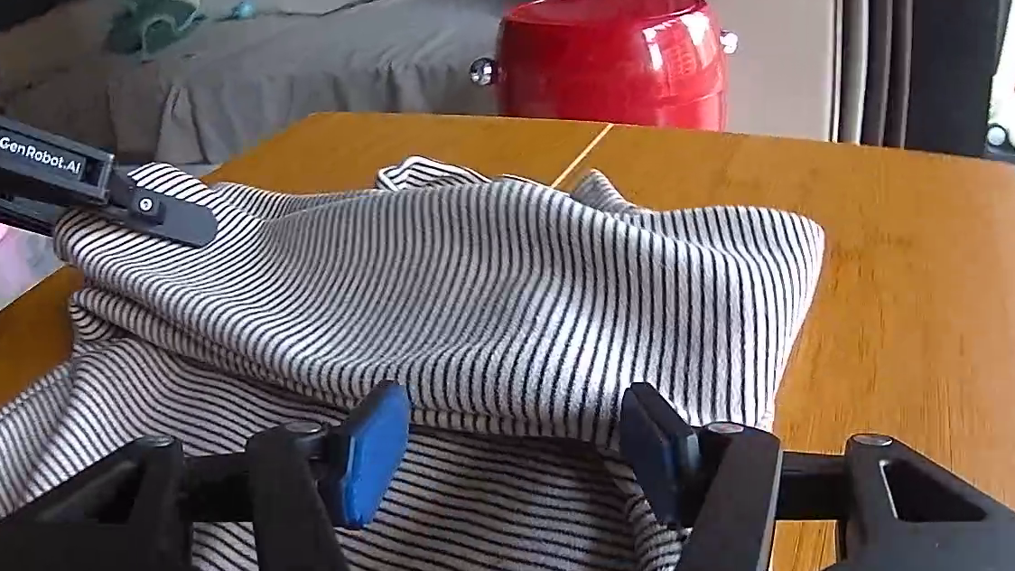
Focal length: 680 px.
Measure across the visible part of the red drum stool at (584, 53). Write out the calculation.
True size ≈ 24.2 cm
Endpoints: (498, 47), (725, 63)
Apparent size = √((725 − 498)² + (63 − 47)²) = 228 px
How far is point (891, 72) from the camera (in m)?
0.987
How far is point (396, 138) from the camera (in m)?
0.478
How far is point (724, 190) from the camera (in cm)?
34.4
